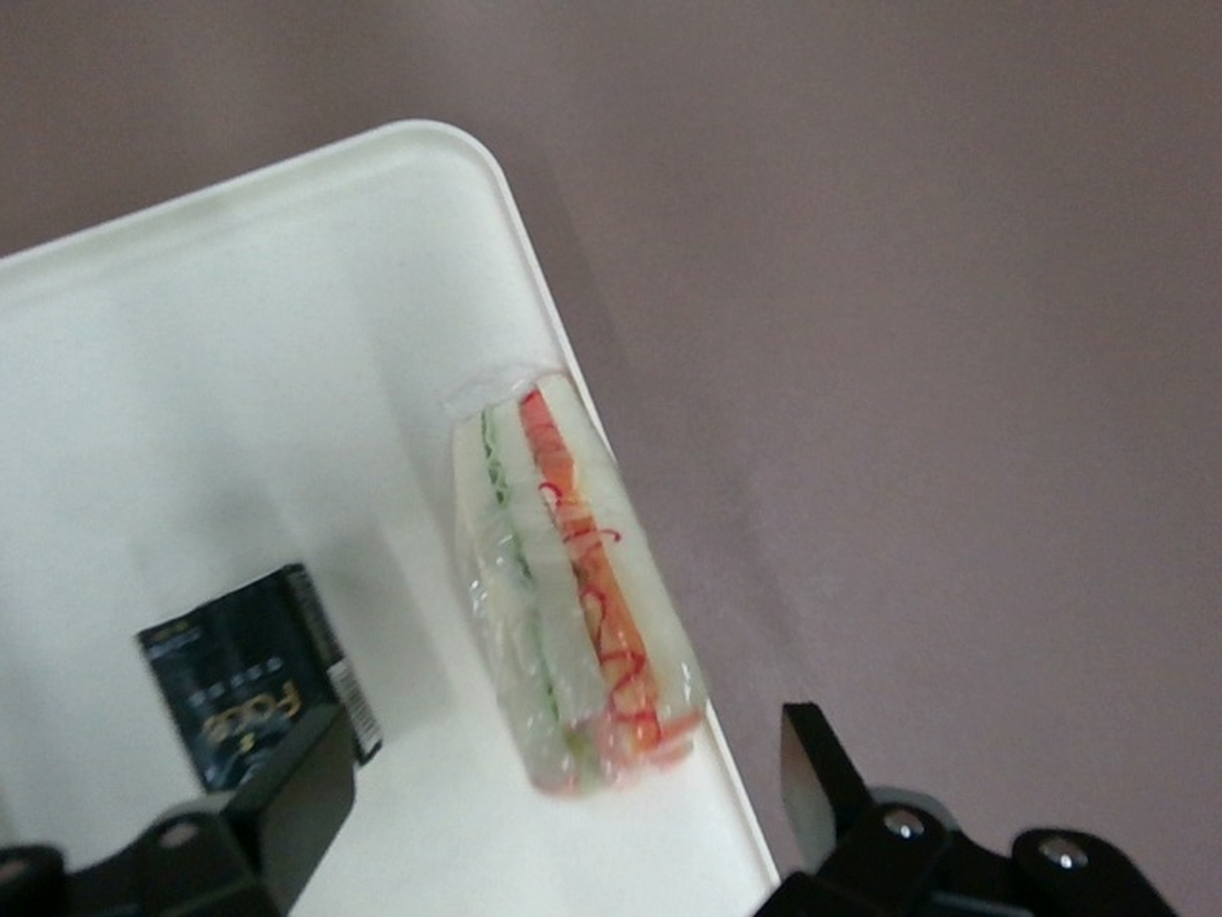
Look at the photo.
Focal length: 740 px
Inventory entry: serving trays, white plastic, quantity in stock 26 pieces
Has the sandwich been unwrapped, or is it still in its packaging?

Still wrapped in clear plastic

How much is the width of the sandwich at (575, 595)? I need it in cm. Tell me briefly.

Close to 6.6 cm.

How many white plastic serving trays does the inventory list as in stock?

The inventory lists 26 pieces in stock.

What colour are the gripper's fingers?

The gripper's fingers are black.

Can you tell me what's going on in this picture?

A robot gripper is positioned over a pale tray that holds a plastic-wrapped sandwich and a small dark packet with gold lettering.

